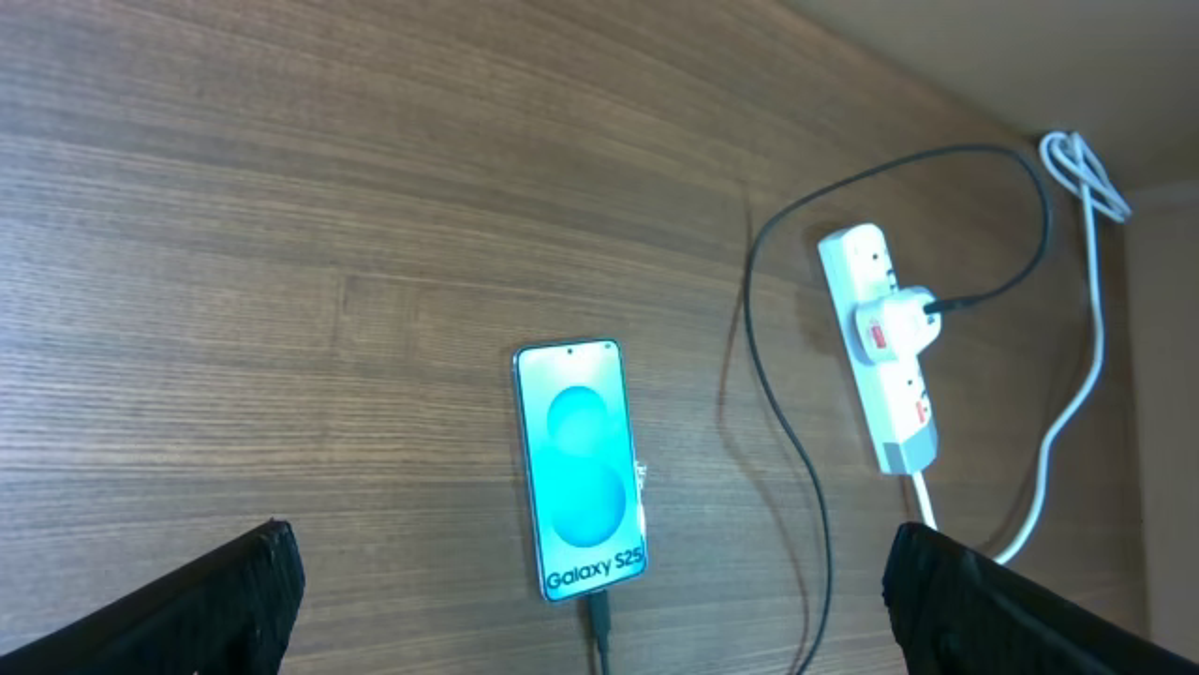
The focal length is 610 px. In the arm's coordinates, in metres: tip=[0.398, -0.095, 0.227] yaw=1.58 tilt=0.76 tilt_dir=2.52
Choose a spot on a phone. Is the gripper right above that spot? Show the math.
Phone: at (572, 402)
Where the gripper would land: (358, 460)
Error right in the image ~ 0.116 m
Error up in the image ~ 0.032 m
Image right, in the arm's axes = (cos(yaw), sin(yaw)) = (cos(1.58), sin(1.58)) = (-0.009, 1.000)
Image up, in the arm's axes = (-sin(yaw), cos(yaw)) = (-1.000, -0.009)
Move = error right * image right + error up * image up = 0.116 * (-0.009, 1.000) + 0.032 * (-1.000, -0.009) = (-0.033, 0.116) m
New position = tip + move = (0.398, -0.095) + (-0.033, 0.116) = (0.365, 0.021) m
Length of the move = sqrt((-0.033)**2 + 0.116**2) = 0.121 m
Lined up (within 0.02 m)? 0.121 >= 0.02, so no
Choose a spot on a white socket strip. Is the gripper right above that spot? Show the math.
White socket strip: at (855, 255)
Where the gripper would land: (358, 460)
Error right in the image ~ 0.359 m
Error up in the image ~ 0.153 m
Image right, in the arm's axes = (cos(yaw), sin(yaw)) = (cos(1.58), sin(1.58)) = (-0.009, 1.000)
Image up, in the arm's axes = (-sin(yaw), cos(yaw)) = (-1.000, -0.009)
Move = error right * image right + error up * image up = 0.359 * (-0.009, 1.000) + 0.153 * (-1.000, -0.009) = (-0.156, 0.358) m
New position = tip + move = (0.398, -0.095) + (-0.156, 0.358) = (0.242, 0.263) m
Length of the move = sqrt((-0.156)**2 + 0.358**2) = 0.391 m
Lined up (within 0.02 m)? 0.391 >= 0.02, so no
